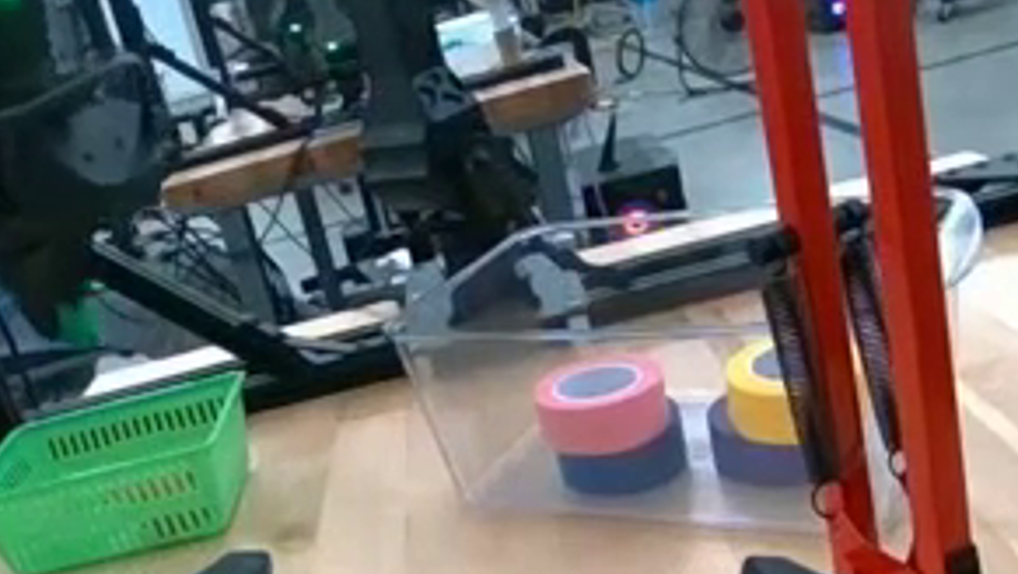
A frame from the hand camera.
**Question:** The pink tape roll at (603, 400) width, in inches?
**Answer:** 2 inches

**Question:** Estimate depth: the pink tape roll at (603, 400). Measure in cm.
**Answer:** 48 centimeters

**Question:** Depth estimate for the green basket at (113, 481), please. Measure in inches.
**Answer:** 23 inches

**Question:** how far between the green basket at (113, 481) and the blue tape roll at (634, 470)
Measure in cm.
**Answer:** 27 centimeters

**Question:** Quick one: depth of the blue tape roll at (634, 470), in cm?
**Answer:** 49 centimeters

